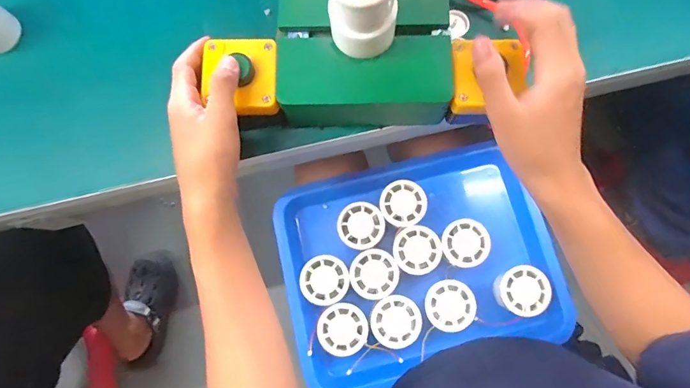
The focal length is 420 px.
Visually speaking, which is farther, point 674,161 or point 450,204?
point 674,161

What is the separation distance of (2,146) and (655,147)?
3.250 feet

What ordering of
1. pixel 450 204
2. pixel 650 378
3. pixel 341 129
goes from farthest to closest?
pixel 450 204 → pixel 341 129 → pixel 650 378

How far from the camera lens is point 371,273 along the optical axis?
1.647 feet

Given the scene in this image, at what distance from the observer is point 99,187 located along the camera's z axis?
0.554 m

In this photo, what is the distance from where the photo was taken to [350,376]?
1.641ft

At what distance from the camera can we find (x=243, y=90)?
386mm

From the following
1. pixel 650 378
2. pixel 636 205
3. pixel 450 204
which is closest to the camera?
pixel 650 378

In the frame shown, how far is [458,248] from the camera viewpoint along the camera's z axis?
500 millimetres

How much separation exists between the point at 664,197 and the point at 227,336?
844 mm

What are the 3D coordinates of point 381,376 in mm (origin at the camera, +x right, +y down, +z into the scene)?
(44, 212, 495)

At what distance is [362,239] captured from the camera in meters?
0.510

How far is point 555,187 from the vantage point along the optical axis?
0.328 metres

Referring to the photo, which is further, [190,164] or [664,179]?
[664,179]

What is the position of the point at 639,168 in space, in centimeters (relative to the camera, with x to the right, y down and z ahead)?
(59.4, -5.2, 80.6)

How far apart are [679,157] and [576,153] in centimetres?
57.0

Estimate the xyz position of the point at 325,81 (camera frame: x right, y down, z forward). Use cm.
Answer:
(-1.7, -10.6, 39.4)

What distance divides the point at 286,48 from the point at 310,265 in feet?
0.830

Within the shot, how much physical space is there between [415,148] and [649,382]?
1.303 ft

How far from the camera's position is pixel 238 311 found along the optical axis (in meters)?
0.366

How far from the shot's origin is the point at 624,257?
342mm

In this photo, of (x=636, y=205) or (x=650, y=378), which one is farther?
(x=636, y=205)

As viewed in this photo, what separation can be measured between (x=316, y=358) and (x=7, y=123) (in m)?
0.431
